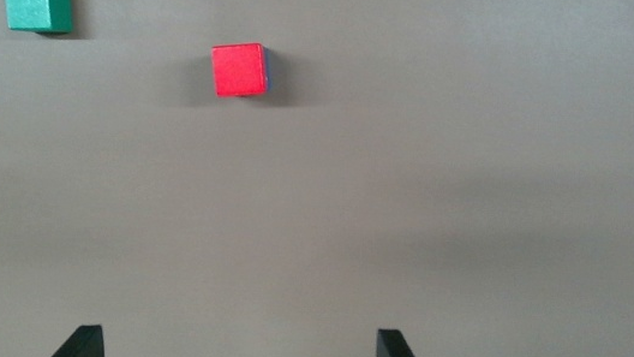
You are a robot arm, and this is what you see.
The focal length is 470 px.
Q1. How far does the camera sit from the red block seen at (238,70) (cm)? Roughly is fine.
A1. The red block seen at (238,70) sits about 46 cm away.

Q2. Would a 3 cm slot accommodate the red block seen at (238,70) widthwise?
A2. No

